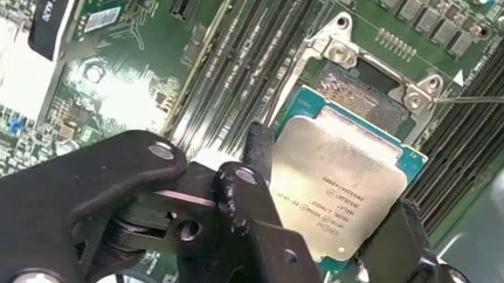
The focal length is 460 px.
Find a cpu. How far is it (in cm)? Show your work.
Pixel: (339, 194)
Edge pixels: (274, 150), (384, 217)
Span in pixels = √((384 − 274)² + (217 − 150)²) = 129 px
Real span ≈ 4.1 cm
Distance from the camera = focal length × real span / span in pixels = 460 × 4.1 / 129 = 14.6 cm
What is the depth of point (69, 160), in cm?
8.6
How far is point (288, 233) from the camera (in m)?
0.09
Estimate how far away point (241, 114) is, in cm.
24.2
